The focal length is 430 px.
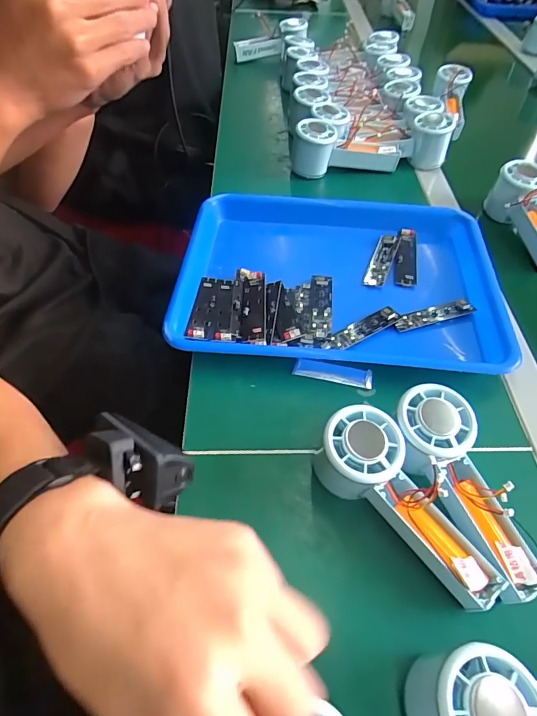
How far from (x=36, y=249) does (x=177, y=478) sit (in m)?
0.422

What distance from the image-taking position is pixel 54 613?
0.544 feet

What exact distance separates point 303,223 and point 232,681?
49.4 cm

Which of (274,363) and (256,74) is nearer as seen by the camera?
(274,363)

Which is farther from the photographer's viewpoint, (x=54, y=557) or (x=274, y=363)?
(x=274, y=363)

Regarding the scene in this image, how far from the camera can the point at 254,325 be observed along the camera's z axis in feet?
1.400

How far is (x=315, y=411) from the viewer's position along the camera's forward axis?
0.385 m

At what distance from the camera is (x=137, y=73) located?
45.0cm

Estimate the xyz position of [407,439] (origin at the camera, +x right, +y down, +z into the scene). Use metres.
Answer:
(0.101, 0.059, 0.310)

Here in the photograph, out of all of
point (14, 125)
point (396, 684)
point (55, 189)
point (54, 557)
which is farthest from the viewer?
point (55, 189)

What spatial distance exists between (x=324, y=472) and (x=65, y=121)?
488 mm

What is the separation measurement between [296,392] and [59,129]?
0.424 m

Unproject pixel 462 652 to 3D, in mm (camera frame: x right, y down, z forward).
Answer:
(104, 158, 230)

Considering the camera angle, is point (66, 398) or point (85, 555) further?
point (66, 398)

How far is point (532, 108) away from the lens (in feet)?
2.875

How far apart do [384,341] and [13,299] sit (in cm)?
40.6

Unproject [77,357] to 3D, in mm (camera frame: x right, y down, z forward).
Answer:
(-208, 0, 467)

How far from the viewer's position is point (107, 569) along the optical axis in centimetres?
17.2

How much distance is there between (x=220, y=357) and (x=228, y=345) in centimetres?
2.2

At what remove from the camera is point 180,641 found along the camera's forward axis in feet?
0.491

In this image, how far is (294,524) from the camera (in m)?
0.327

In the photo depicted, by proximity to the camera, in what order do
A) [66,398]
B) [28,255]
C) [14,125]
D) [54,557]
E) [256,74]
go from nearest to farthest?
[54,557]
[14,125]
[66,398]
[28,255]
[256,74]

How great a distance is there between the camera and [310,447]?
363mm
